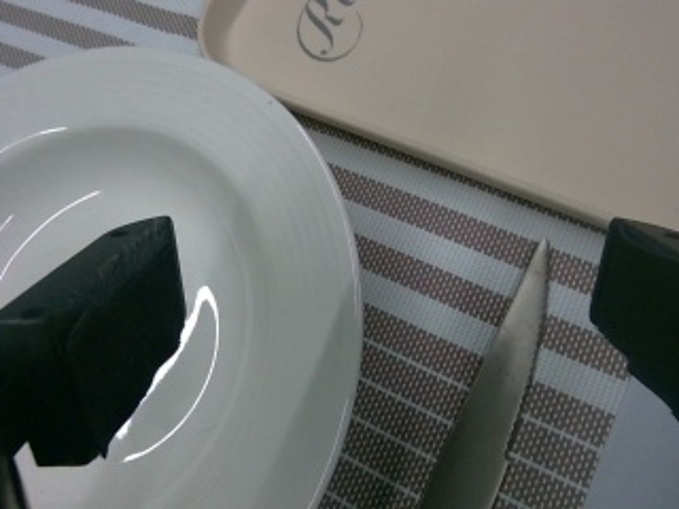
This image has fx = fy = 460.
- Compute the depth of the spot at pixel (98, 329) in camera coordinates. Give it in cm.
- Around 6.5 cm.
- What's the depth to the knife at (497, 404)? Give it in cm.
- Around 14.7 cm.
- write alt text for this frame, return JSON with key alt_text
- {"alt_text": "Wrist camera view of a white plate, a knife and a beige tray on a striped woven mat, with dark gripper fingers at both sides"}
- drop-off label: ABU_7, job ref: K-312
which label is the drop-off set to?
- The drop-off label is ABU_7.
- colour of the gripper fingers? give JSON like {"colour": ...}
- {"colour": "black"}
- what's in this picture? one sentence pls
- A glossy white plate sits next to a metal knife blade and a beige tray on a striped mat, with two black gripper fingers in view.
